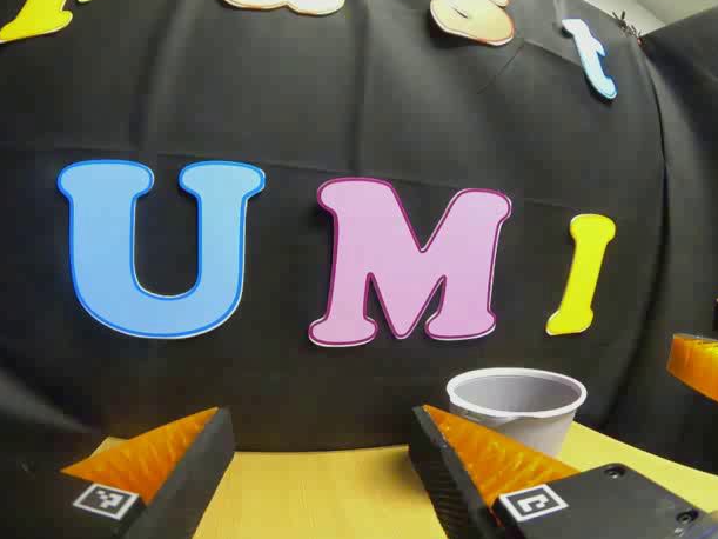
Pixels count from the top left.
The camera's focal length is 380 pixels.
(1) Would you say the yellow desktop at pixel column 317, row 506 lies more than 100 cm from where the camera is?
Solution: Nope.
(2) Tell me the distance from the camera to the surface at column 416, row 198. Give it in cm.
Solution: 55.1
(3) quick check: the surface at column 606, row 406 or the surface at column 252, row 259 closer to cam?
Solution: surface at column 252, row 259
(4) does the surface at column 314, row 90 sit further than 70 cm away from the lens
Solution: Nope.
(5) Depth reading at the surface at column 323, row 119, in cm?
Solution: 49.3
